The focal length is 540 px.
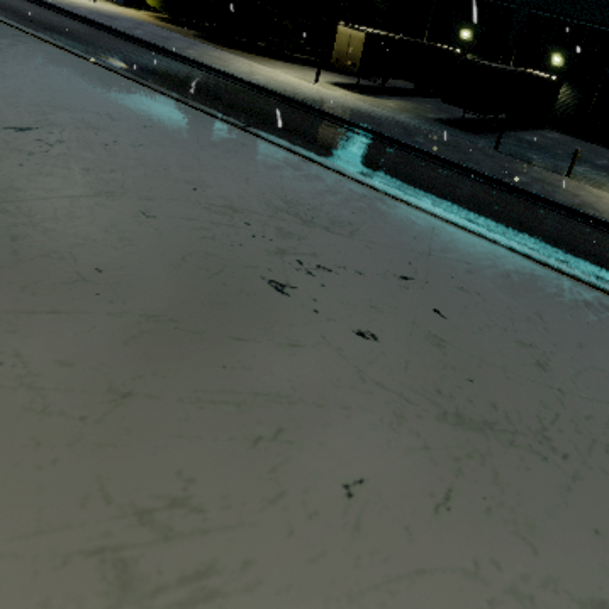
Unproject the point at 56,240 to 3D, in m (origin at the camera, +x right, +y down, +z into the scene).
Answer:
(-0.43, -0.12, 1.05)

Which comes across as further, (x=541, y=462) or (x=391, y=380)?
(x=391, y=380)

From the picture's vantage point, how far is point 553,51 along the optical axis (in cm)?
3684

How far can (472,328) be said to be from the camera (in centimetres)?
103

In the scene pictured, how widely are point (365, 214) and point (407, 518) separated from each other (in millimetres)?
977

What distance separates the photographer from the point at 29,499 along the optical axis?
1.94 ft

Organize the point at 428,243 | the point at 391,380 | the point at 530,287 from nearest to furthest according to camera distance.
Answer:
the point at 391,380
the point at 530,287
the point at 428,243

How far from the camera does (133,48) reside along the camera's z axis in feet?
96.5

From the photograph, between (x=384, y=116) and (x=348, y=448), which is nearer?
(x=348, y=448)

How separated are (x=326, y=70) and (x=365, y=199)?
41075 millimetres

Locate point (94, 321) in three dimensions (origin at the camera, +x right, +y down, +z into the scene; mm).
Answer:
(-297, 21, 857)

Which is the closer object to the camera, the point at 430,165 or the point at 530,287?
the point at 530,287

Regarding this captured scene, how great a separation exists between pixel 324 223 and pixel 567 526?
35.5 inches

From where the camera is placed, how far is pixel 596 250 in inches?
606

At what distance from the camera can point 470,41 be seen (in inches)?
1619

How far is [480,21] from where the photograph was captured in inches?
1566

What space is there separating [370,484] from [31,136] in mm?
1305

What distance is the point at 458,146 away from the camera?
2368cm

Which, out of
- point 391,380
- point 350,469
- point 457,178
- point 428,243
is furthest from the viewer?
point 457,178

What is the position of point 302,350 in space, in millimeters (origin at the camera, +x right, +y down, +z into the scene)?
(4, 70, 875)

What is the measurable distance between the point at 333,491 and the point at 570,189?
23597 mm

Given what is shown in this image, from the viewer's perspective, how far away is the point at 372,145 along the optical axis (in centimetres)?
2150

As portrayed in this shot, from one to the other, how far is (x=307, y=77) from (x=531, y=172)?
56.8 feet
